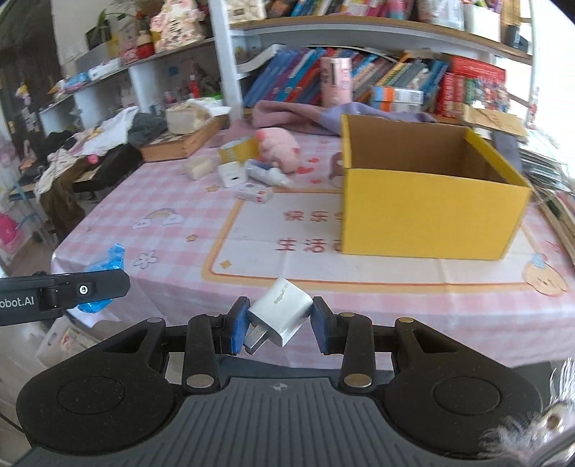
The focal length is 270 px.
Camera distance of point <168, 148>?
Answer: 0.626 m from the camera.
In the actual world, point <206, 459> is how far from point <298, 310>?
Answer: 0.098 m or so.
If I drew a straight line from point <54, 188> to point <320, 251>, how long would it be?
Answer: About 0.893 m, straight-line.
